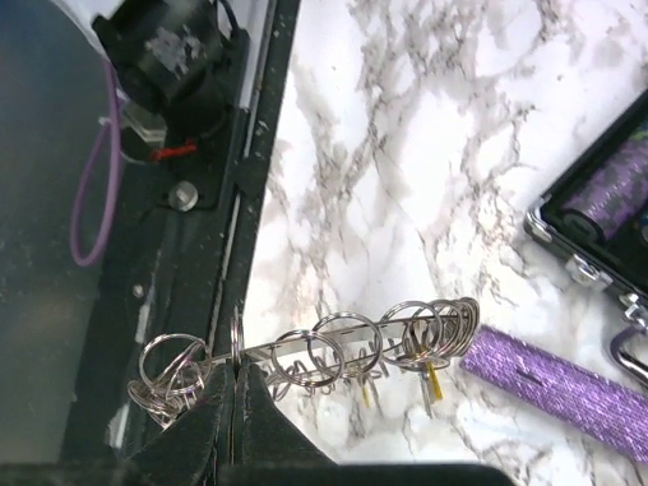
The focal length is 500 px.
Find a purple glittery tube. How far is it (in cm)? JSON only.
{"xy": [611, 413], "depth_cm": 31.3}
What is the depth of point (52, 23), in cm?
60.0
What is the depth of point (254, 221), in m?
0.469
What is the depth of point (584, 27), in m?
0.414
